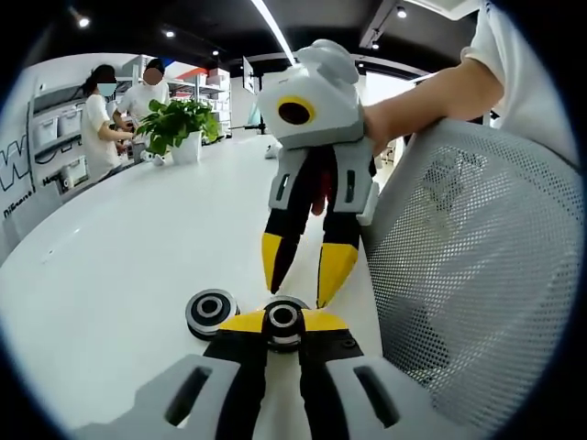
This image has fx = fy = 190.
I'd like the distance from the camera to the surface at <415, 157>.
Approximately 20.2 cm.
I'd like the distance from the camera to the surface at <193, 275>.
Approximately 17.9 cm.
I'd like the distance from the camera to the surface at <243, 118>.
Approximately 482.8 cm.
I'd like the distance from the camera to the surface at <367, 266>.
Approximately 19.3 cm.
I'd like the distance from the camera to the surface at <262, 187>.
Approximately 40.6 cm.
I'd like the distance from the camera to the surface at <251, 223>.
Approximately 27.4 cm.
